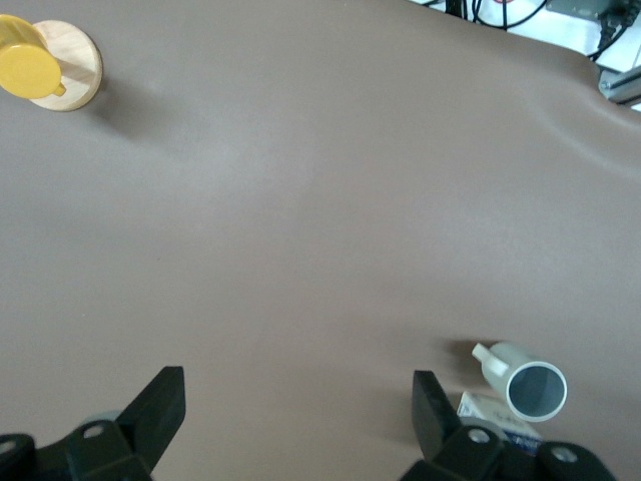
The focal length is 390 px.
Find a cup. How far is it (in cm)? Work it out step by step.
Position in the image: (533, 386)
Endpoints: (501, 394), (538, 357)
Apparent span = sqrt((538 - 501)**2 + (394 - 357)**2) = 52 px
True span ~ 7.3 cm
Depth = focal length * true span / apparent span = 390 * 7.3 / 52 = 54.8 cm
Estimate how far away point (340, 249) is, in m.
0.610
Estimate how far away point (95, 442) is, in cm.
10.0
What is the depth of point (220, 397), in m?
0.631
